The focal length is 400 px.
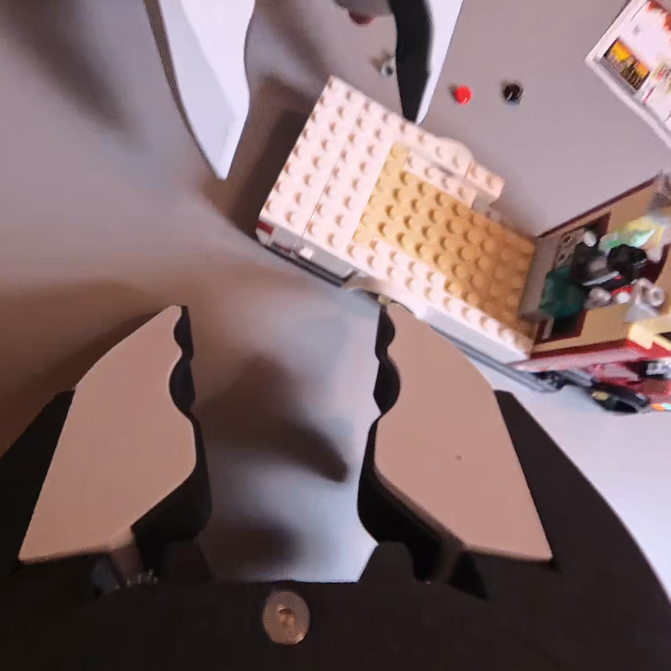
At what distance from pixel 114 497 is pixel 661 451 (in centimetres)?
23.4

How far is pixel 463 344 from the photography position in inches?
6.98

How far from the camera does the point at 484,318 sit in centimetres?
15.8

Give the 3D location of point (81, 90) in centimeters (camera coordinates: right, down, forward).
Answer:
(-9.7, -9.4, 14.2)

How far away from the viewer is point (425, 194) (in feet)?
0.52

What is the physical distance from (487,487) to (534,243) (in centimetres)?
13.1

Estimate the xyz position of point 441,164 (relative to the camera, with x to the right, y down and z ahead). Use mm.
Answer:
(39, -66, 161)

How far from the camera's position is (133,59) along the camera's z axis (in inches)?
5.95

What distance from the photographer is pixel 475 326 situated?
0.509 ft

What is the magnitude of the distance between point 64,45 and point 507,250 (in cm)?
19.0

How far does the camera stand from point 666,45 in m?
0.26

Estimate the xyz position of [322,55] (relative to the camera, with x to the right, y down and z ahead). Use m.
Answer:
(-0.007, -0.127, 0.182)

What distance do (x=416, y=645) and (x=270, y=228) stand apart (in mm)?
123

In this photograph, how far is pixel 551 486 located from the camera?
0.07 meters

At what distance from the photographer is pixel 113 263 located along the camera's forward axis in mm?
136

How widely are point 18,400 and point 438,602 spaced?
13.3 cm

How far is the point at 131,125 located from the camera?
0.480ft
